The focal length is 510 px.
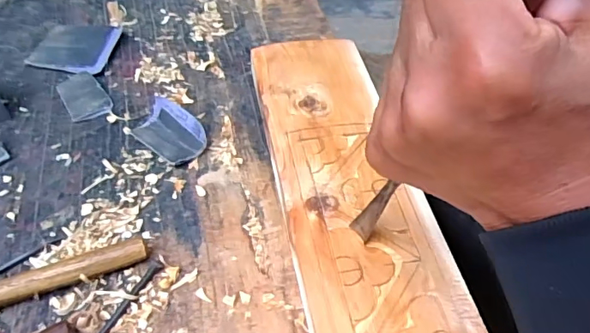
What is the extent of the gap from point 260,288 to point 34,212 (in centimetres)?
18.1

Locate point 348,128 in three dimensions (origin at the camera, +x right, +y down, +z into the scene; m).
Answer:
(0.042, -0.030, 0.399)

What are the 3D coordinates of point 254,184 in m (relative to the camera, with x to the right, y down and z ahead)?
(-0.032, 0.014, 0.399)

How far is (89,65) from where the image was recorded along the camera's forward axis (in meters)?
0.49

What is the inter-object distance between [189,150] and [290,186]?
102mm

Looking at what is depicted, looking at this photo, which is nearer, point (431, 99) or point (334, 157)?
point (431, 99)

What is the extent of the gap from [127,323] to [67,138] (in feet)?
0.61

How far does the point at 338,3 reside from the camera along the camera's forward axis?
4.839 feet

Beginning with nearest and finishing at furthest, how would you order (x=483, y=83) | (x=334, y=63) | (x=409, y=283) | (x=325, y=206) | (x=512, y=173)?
1. (x=483, y=83)
2. (x=512, y=173)
3. (x=409, y=283)
4. (x=325, y=206)
5. (x=334, y=63)

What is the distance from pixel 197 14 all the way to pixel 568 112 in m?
0.46

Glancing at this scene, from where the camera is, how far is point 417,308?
0.30m

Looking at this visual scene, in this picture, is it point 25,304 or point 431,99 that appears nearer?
point 431,99

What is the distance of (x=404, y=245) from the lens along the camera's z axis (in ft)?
1.08

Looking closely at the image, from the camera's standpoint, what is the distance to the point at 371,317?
0.29 m

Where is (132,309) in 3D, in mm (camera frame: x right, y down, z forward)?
(-103, 91, 326)

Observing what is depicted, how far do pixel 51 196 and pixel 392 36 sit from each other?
3.699 feet

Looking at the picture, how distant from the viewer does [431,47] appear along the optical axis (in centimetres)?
17.8

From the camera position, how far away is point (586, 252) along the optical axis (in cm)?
18.3

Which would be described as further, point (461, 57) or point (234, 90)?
point (234, 90)

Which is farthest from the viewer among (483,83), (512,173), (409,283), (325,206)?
(325,206)

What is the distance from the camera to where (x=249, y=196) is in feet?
1.29

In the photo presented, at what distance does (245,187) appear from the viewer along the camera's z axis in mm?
399

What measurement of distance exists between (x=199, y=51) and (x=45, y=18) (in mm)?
187
